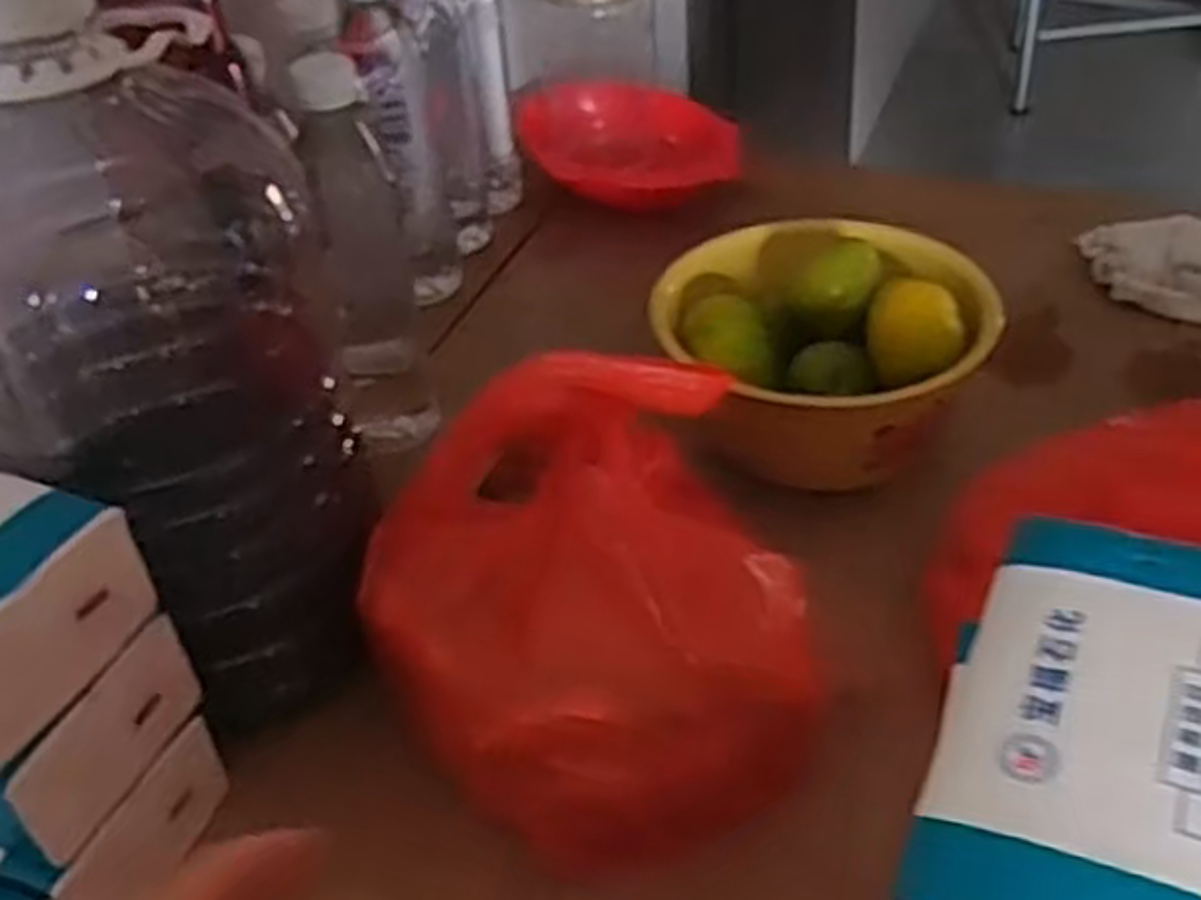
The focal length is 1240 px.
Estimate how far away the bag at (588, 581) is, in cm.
53.0
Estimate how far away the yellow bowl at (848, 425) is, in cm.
70.4
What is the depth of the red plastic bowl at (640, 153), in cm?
98.9
